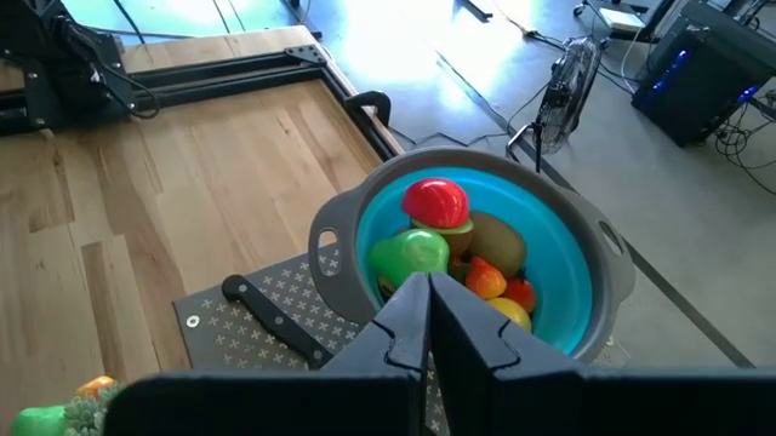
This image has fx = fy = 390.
Report the depth value at the black-handled knife.
30 centimetres

Report the depth value at the bowl.
31 centimetres

Report the depth value at the red fruit at (434, 201).
31 centimetres

Kindly provide the distance between the red fruit at (434, 201) and the bowl at (580, 270).
13 centimetres

Planning a pinch grasp on the red fruit at (434, 201): how wide is it?
5 centimetres

